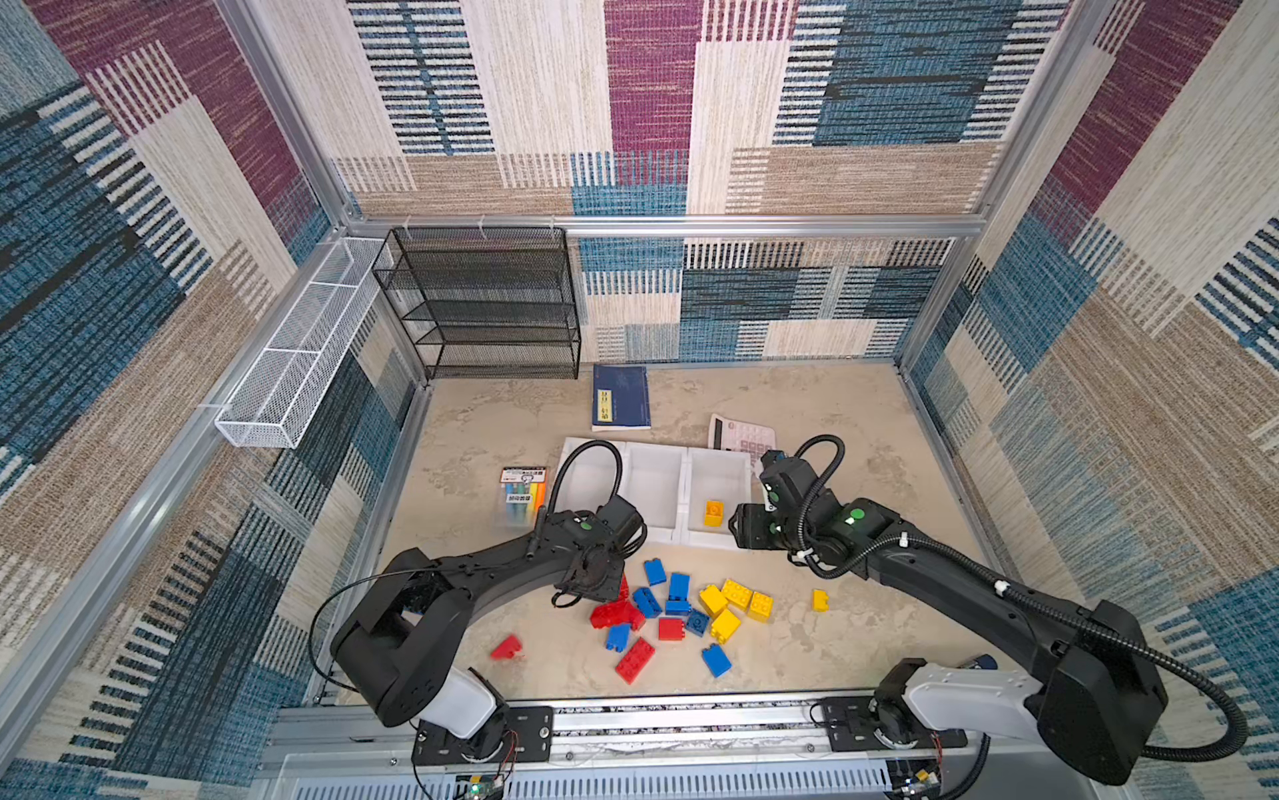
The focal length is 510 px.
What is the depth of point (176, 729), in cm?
61.0
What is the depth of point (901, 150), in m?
0.878
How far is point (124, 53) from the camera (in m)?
0.557
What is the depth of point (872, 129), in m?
0.848
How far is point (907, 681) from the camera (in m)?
0.654
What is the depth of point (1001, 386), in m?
0.939
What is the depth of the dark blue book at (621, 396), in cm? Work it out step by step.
Edges: (593, 396), (649, 396)
Real size ≈ 12.7 cm
Size in pixels = 649 - 593 = 56 px
Distance from the camera = focal length × real size / size in pixels = 510 × 12.7 / 56 = 115.7 cm
